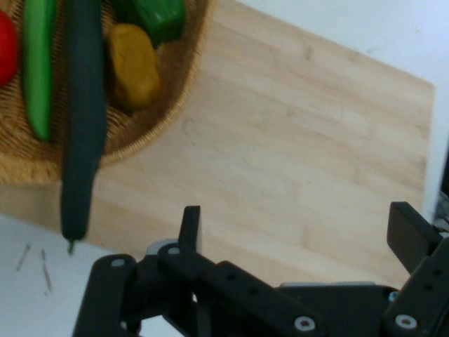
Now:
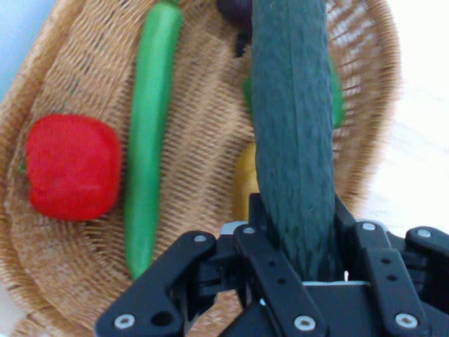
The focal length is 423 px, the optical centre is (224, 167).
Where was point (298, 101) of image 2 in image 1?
out of view
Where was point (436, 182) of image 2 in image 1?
[263, 69]
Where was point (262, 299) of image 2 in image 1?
on the gripper
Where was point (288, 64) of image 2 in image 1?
out of view
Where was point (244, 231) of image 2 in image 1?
on the gripper
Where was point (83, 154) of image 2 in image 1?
out of view
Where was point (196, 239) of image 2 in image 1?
on the gripper
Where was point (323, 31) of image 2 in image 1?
out of view
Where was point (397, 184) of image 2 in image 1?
[236, 70]
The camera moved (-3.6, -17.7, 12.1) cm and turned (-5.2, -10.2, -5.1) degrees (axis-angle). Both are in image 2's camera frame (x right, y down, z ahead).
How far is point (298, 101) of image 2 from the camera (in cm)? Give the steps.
In image 1: out of view, so can't triangulate
Depth ≈ 16.0 cm
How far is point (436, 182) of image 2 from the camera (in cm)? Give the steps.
In image 1: (263, 69)
Lens distortion: small
Corrected for the turn = (263, 69) rotated by (5.2, 10.2, 5.1) degrees = (354, 31)
Shift in y = 31 - 182 = -151 px
Pixels from centre = 31 - 167 = -136 px
Depth = (focal length × move down - pixels from centre × move ahead) / shift = (423 × (-17.7) - (-136) × 12.1) / (-151) = (-7487.1 - (-1645.6)) / (-151) = -5841.5 / (-151) = 38.7 cm
